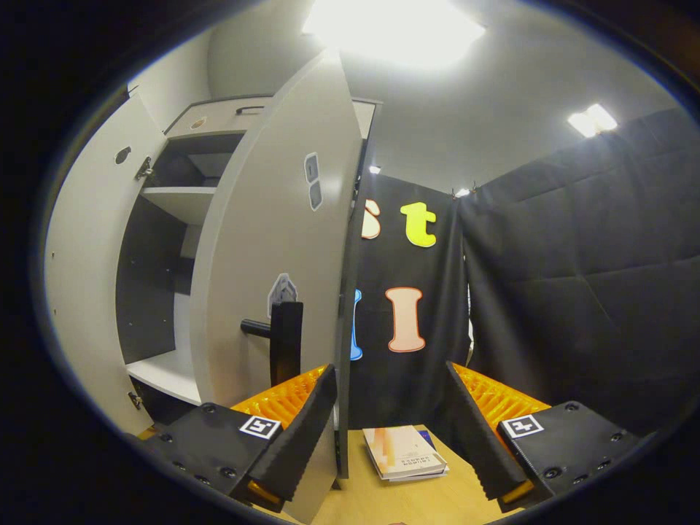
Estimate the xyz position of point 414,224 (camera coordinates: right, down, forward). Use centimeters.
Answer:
(31.4, -21.3, 110.0)

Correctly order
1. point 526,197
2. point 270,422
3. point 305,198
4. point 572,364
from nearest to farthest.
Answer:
point 270,422 → point 305,198 → point 572,364 → point 526,197

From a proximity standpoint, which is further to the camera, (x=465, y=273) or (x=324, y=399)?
(x=465, y=273)

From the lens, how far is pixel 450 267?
106.3 cm

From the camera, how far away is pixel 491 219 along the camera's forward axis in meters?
0.918

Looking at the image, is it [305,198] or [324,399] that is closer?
[324,399]

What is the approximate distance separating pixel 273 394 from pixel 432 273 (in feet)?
3.404

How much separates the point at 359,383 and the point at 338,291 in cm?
69.3

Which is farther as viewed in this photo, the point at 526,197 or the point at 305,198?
the point at 526,197

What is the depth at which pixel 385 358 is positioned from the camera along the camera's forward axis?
34.35 inches

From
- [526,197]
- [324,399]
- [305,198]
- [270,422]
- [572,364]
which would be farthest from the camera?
[526,197]

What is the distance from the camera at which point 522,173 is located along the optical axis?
0.767 meters

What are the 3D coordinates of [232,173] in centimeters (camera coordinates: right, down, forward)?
(-7.7, -6.3, 12.7)

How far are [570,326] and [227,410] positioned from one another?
859 millimetres

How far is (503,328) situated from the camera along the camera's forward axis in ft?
2.491

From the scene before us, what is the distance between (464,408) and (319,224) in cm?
24.1

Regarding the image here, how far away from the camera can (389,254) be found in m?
1.002

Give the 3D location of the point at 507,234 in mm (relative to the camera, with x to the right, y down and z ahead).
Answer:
(659, -142, 811)

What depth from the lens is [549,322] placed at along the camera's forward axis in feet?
1.809

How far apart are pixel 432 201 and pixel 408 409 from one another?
4.036 ft

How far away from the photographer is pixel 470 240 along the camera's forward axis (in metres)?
1.049

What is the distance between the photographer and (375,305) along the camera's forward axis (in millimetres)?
914

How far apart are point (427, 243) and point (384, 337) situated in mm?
554
